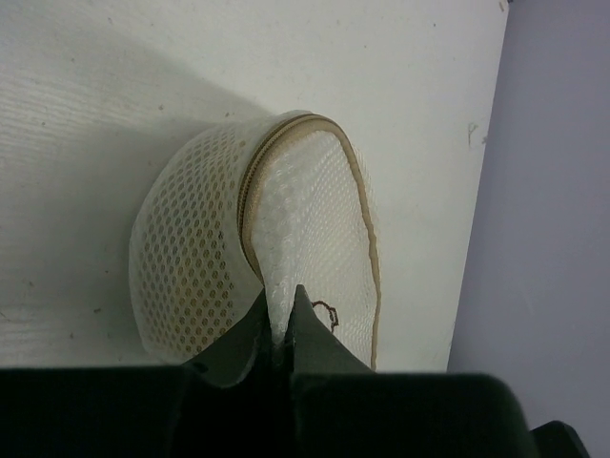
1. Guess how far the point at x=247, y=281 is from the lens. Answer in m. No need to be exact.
0.15 m
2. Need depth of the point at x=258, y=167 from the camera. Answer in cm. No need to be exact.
14 cm
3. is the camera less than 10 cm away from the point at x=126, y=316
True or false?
false
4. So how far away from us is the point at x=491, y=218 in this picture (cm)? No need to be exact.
69 cm
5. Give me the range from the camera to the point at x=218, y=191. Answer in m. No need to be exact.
0.15 m
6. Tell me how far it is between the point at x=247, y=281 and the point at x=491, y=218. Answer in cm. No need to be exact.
65 cm
